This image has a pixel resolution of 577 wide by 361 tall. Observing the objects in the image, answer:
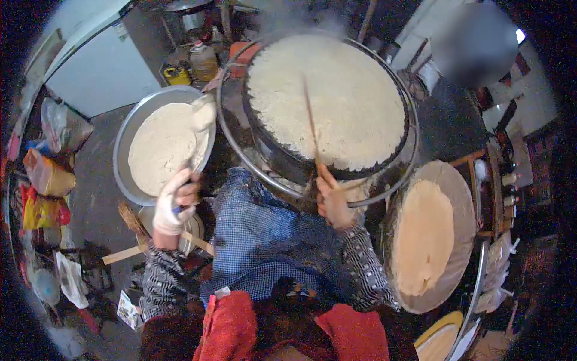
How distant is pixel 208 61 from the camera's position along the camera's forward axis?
908mm

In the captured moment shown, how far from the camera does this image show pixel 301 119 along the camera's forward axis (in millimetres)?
528

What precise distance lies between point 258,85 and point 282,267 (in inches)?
21.23

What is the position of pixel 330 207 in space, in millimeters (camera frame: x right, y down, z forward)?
(114, 68, 435)

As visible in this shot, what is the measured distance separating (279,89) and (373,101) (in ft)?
1.127

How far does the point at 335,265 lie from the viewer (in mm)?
373

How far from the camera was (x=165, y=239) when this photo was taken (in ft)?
0.990

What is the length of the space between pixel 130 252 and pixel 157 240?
389 mm

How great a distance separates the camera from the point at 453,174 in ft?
2.306

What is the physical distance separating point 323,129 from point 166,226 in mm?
477

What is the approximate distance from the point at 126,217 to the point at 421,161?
3.990 feet

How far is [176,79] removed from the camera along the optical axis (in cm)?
95.4

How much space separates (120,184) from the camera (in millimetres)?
570

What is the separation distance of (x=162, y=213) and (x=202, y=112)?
0.333 meters

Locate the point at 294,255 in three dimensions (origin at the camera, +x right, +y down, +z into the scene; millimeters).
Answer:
(28, 190, 428)

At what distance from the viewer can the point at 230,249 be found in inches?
18.29

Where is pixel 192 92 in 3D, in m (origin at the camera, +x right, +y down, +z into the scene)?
(-0.488, -0.465, 0.835)

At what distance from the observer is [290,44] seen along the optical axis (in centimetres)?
58.2
